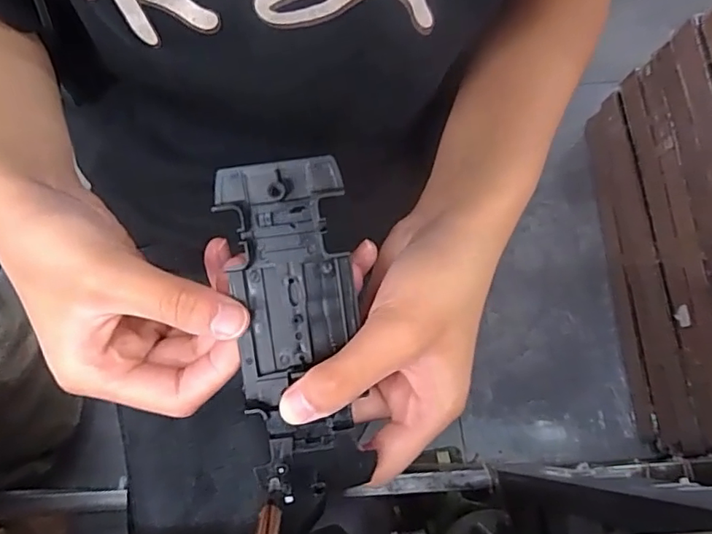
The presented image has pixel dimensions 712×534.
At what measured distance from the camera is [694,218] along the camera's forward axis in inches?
32.07

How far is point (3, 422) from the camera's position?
764 mm

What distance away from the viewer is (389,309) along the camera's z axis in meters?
0.199

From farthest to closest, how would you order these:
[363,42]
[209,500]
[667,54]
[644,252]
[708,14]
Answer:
[644,252] → [667,54] → [708,14] → [209,500] → [363,42]

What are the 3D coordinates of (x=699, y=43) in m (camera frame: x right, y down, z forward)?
(0.503, -0.328, 0.791)

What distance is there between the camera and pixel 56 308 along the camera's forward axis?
0.651 ft

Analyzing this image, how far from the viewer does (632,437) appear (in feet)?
3.180

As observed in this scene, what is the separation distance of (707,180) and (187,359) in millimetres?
828

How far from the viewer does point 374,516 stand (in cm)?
91.4

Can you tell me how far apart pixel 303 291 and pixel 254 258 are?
0.074ft

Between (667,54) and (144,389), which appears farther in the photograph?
(667,54)

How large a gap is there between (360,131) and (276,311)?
14.0cm

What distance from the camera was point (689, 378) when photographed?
83.6 cm

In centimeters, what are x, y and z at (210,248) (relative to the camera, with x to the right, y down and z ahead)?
(-6.1, -0.8, 22.5)

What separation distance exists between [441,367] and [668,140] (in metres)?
0.851

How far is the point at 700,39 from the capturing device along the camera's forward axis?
78.7 cm

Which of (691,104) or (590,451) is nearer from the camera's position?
(691,104)

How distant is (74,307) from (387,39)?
19.9cm

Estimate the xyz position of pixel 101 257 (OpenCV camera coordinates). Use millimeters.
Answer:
(-93, -3, 196)

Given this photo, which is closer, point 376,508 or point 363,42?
point 363,42

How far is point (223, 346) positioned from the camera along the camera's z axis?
0.693 feet

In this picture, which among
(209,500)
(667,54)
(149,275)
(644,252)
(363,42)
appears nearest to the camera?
(149,275)

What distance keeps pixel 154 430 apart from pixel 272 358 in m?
0.248
